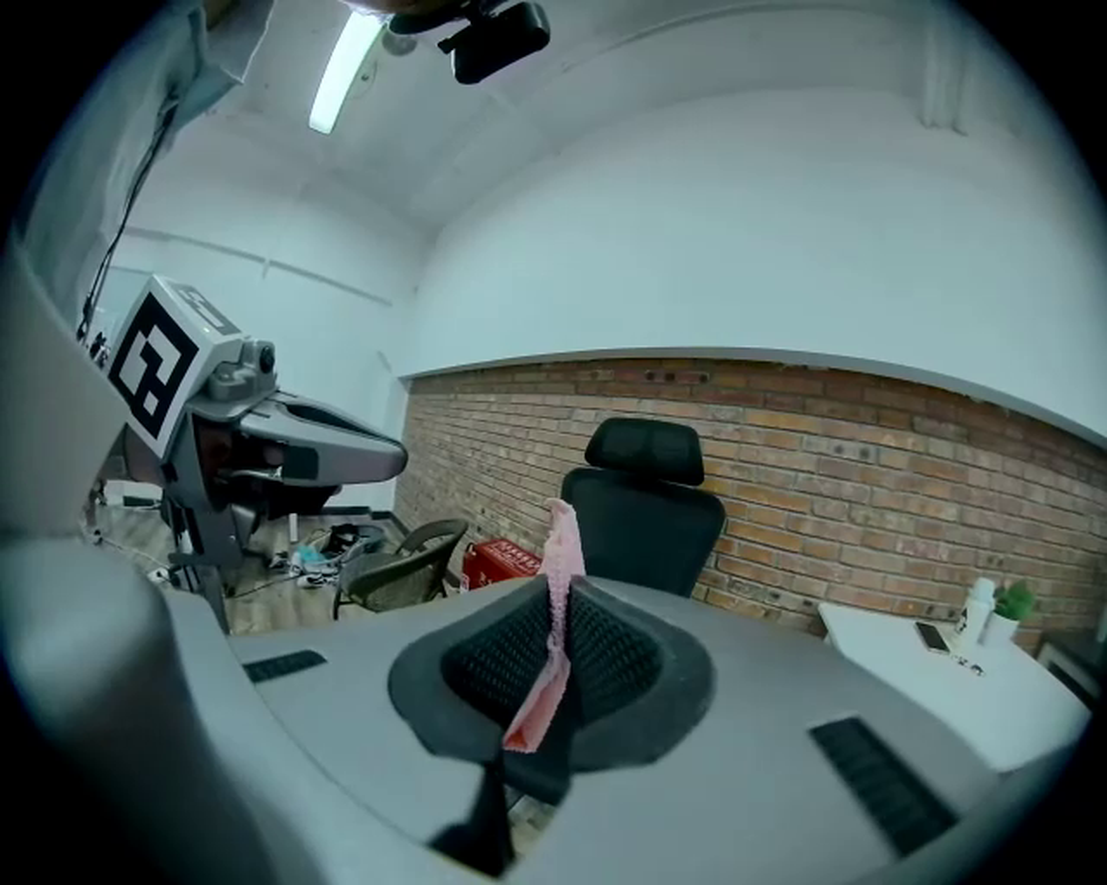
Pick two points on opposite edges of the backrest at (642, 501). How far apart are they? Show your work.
Physical span: about 55.7 cm
Edge pixels: (562, 483), (723, 519)
Apparent span = sqrt((723 - 562)^2 + (519 - 483)^2) = 165 px
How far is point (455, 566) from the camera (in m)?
1.599
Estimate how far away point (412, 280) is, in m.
2.371
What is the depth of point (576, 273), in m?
1.100
